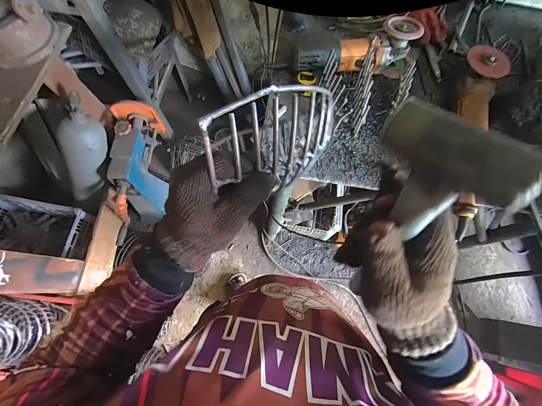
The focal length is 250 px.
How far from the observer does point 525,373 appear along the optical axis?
1.100 m

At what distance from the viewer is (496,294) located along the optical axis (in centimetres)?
127.6

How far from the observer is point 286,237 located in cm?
134.7

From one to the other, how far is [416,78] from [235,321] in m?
0.692

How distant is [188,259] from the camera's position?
25.3 centimetres

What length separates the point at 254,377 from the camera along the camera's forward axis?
0.693ft

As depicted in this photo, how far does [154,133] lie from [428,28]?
1081mm

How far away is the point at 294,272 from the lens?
4.301 ft

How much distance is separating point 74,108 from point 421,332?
110.1cm

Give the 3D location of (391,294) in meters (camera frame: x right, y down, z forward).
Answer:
(0.088, 0.067, 0.183)

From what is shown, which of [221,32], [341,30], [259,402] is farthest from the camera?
[221,32]

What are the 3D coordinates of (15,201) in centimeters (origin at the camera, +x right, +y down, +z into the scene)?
(-115.6, -0.7, 113.4)

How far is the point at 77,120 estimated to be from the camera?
0.866 m

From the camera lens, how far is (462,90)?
20.92 inches

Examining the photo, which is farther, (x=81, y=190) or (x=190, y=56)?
(x=190, y=56)

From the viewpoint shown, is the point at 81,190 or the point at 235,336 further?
the point at 81,190

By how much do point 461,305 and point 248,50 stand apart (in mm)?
1705

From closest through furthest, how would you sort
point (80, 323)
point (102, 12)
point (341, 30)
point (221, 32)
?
point (80, 323) < point (341, 30) < point (102, 12) < point (221, 32)

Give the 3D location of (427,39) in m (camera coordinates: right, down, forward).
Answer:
(0.382, -0.399, 0.611)

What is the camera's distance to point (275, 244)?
4.410 feet

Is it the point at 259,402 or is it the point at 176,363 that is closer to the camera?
the point at 259,402

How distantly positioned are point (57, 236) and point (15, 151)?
47.5cm

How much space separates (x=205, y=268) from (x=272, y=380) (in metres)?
1.141
